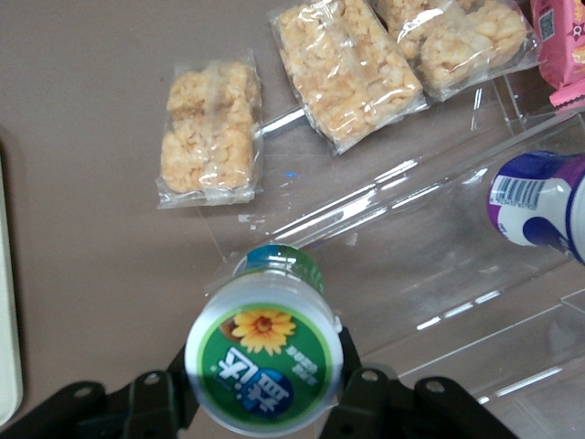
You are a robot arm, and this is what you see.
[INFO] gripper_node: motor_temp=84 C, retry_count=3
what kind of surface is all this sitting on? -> It's a plain, smooth grey-brown surface, with a clear plastic tray on part of it.
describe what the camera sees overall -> A black gripper is at the bottom of the frame, around a small container with a round green label showing a yellow flower. Behind it is a clear plastic tray, with clear-wrapped puffed snack bars near the top and a purple and white container on the right. Part of a pink package shows in the top right corner.
Depth estimate for the green gum at <265, 357>, please. Give it in centimeters. Answer in JSON. -> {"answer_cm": 11.7}
what is distance of the spot at <439, 227> to the camera
Give it in centimeters. Answer in JSON. -> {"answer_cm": 28.6}
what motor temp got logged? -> The logged motor temperature is 84 C.
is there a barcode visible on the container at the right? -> Yes, on its label.
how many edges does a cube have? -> 12 edges
